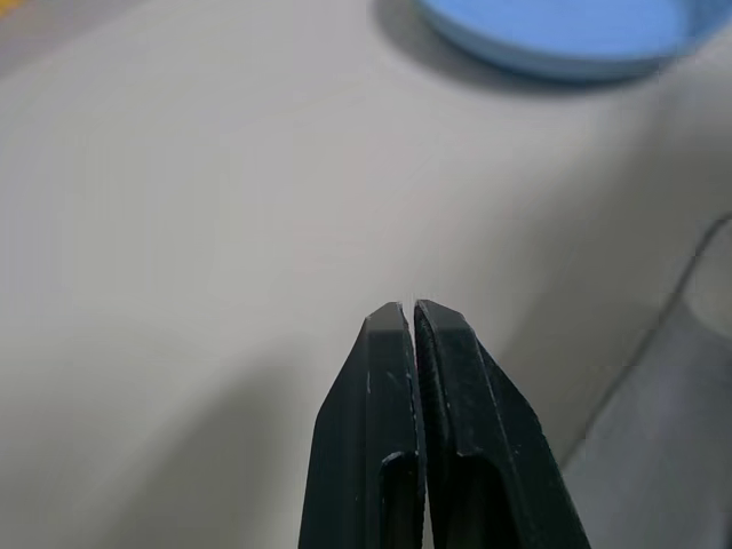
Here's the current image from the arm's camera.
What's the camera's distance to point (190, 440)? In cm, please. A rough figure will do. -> ~14 centimeters
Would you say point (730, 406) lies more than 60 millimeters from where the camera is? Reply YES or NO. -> YES
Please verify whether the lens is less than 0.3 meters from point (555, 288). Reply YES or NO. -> YES
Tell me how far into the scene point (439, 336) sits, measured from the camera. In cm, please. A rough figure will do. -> ~8 centimeters
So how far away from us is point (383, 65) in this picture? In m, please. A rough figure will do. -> ~0.25 meters
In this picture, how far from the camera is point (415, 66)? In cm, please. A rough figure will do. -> ~25 centimeters
